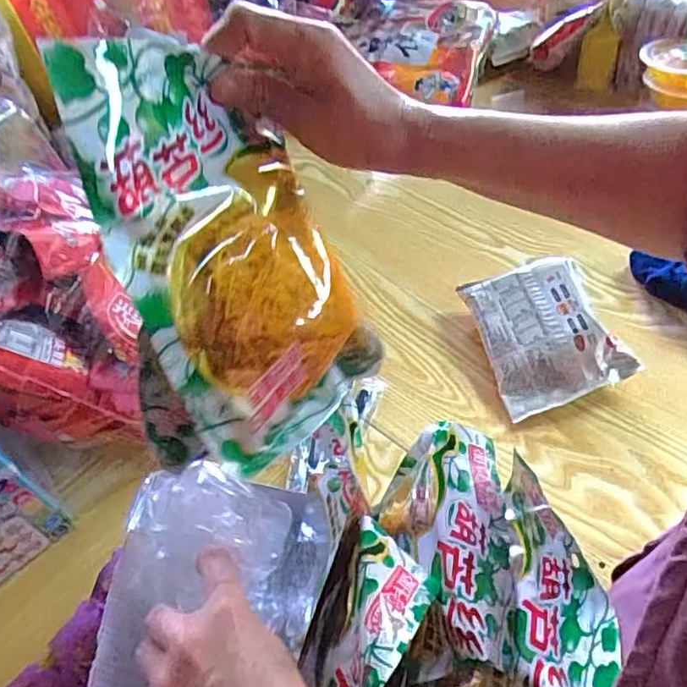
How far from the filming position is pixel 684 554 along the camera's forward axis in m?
0.162

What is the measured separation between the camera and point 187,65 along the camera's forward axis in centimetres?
30.3

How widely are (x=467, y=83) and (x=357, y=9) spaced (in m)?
0.373

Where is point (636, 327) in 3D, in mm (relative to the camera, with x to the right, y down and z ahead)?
(341, -18, 680)

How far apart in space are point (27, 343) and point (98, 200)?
0.269 m

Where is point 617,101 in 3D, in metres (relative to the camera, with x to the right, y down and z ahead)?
(0.482, -0.427, 1.019)

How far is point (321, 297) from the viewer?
335 millimetres

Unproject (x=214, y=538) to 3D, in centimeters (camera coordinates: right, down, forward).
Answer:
(-8.0, 12.1, 37.9)

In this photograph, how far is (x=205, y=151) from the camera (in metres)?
0.313

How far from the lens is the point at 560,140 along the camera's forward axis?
33.8cm

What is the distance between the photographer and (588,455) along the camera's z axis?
591mm

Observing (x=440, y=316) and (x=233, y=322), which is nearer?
(x=233, y=322)

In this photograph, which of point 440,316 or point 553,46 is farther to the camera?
point 553,46

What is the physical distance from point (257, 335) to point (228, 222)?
6.2 centimetres

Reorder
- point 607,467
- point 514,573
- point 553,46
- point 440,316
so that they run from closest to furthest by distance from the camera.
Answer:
point 514,573
point 607,467
point 440,316
point 553,46

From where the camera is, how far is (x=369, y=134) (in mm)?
338

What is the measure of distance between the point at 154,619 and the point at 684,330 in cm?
61.9

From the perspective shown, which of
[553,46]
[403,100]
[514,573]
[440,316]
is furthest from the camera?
[553,46]

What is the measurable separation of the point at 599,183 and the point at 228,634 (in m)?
0.328

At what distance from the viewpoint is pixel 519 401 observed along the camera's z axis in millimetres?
627

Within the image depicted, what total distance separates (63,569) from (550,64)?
3.412ft

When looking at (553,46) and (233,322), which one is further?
(553,46)

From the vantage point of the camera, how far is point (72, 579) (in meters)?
0.594
